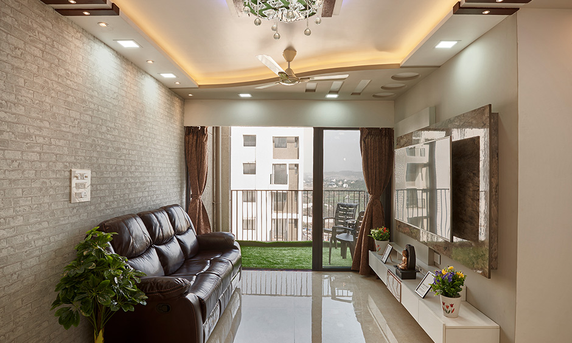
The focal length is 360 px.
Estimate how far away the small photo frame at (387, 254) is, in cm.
448.0
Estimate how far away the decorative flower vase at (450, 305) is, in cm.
268.8
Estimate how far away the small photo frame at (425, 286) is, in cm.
318.8
